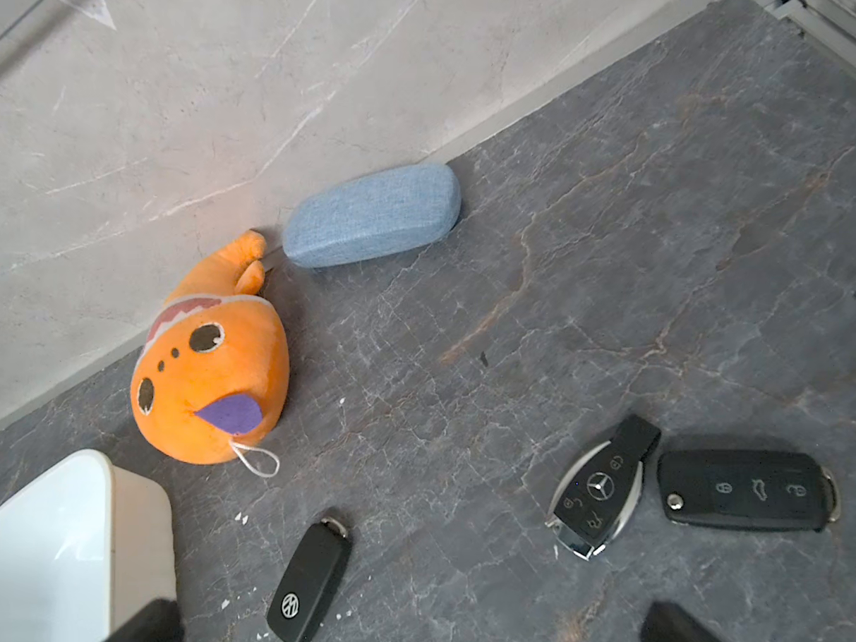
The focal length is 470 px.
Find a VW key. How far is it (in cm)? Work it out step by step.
Pixel: (309, 582)
Endpoints: (286, 569), (335, 592)
Span in pixels = sqrt((335 - 286)^2 + (592 - 569)^2) = 54 px
Real span: about 3.4 cm
Depth = focal length * real span / span in pixels = 470 * 3.4 / 54 = 29.6 cm
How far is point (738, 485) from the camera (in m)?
0.213
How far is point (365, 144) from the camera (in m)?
0.407
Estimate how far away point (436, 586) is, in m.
0.267
